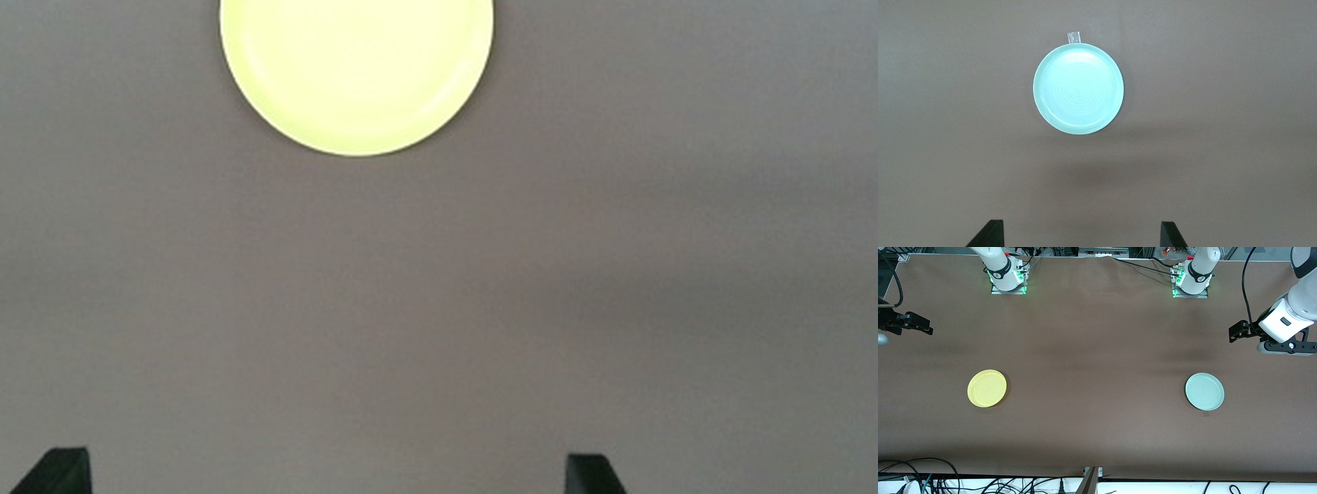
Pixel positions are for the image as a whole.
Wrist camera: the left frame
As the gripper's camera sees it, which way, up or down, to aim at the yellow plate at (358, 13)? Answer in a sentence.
To point right at the yellow plate at (358, 13), the image-frame shift for the gripper is up.
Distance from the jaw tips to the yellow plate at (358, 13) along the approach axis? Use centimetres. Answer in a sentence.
Along where the gripper points, the separation between its tips and the yellow plate at (358, 13) is 41.4 centimetres.
